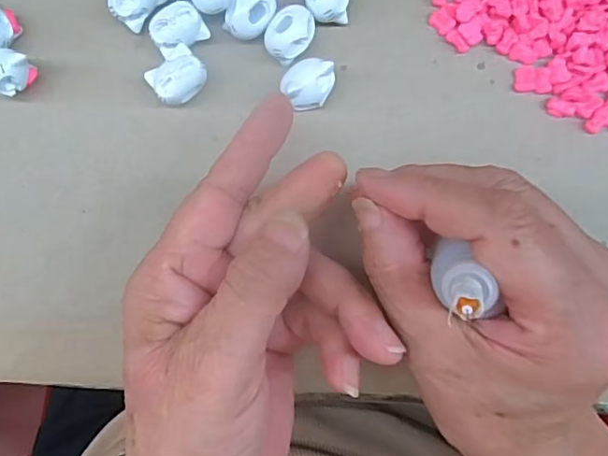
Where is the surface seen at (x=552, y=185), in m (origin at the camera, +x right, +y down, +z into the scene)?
(0.112, -0.021, 0.270)

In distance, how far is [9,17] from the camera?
23.8 centimetres

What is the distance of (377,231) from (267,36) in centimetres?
11.5

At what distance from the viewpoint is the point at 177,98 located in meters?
0.245

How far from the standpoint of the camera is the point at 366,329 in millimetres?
189

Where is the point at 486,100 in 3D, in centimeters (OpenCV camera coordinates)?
(8.4, -6.1, 26.7)

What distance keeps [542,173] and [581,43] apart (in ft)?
0.199

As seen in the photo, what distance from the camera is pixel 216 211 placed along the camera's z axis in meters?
0.188

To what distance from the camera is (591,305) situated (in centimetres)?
16.7

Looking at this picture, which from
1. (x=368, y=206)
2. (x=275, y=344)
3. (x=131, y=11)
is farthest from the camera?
(x=131, y=11)

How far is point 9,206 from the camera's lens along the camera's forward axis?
0.815 ft

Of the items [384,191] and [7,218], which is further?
[7,218]

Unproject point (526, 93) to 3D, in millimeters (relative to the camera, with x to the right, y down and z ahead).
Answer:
(102, -64, 268)

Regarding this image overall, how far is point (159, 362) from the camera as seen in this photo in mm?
171

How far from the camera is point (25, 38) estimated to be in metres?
0.250

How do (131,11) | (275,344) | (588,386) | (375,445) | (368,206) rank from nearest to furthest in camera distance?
(588,386) → (368,206) → (275,344) → (131,11) → (375,445)

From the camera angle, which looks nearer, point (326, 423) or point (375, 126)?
point (375, 126)

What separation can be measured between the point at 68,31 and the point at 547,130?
0.778 feet

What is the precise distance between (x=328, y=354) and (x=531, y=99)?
0.519 feet

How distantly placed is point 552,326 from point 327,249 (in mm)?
85

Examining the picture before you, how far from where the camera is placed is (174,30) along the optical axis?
0.796 ft

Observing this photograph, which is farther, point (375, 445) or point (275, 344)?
point (375, 445)
